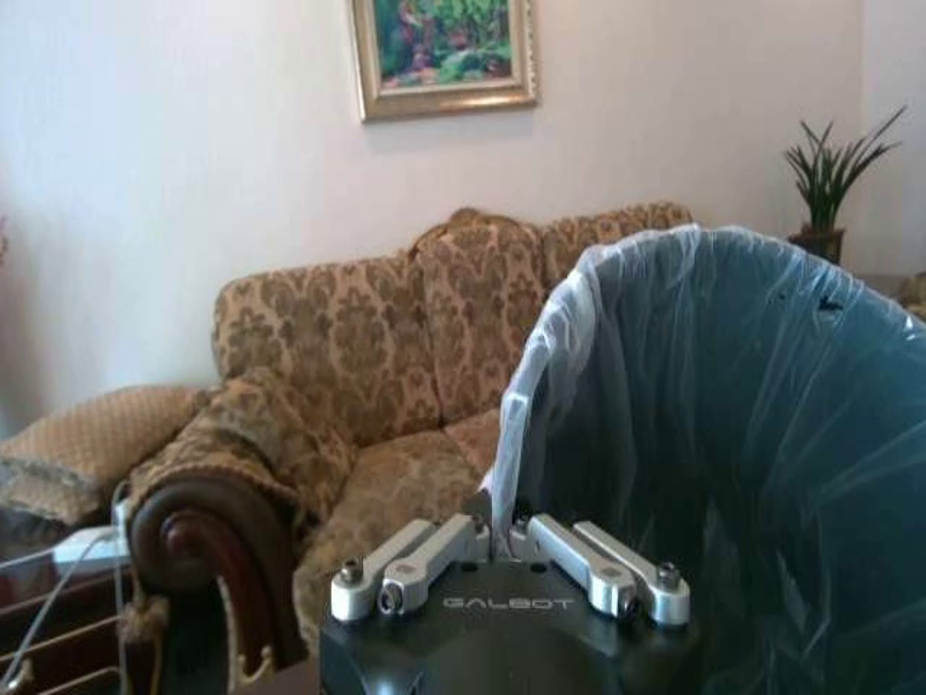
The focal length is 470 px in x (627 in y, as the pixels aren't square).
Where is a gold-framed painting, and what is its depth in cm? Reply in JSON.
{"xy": [431, 57], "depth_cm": 197.9}
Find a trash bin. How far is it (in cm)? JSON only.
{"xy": [715, 398], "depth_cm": 27.5}
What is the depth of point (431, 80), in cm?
199.1
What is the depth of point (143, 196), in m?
1.730
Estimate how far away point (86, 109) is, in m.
1.657
